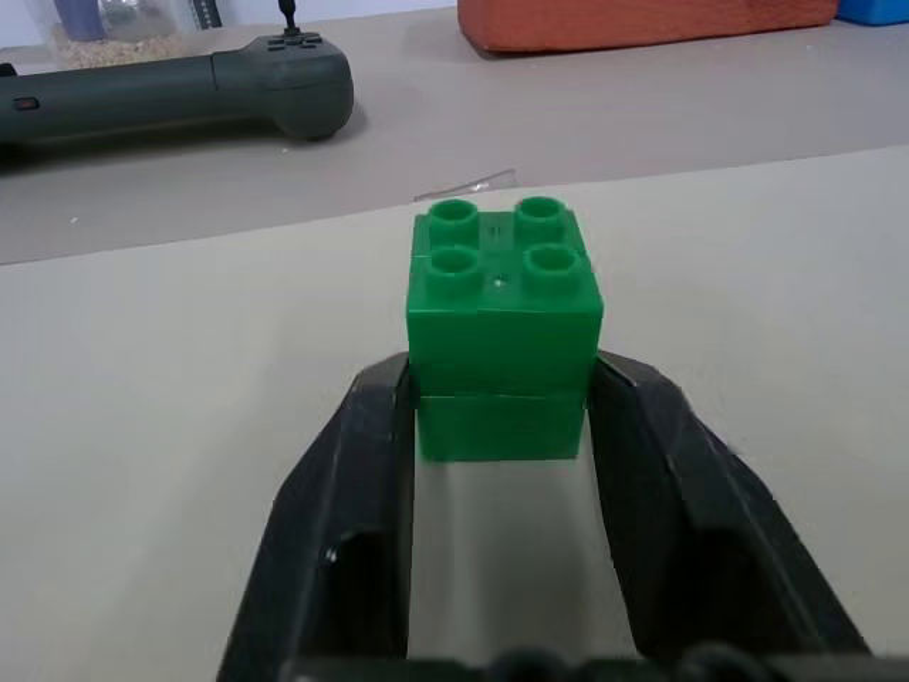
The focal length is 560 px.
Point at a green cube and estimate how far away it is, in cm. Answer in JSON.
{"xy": [500, 330], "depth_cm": 8.9}
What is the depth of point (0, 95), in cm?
23.3
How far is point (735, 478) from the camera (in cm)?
7.0
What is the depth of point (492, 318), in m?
0.088
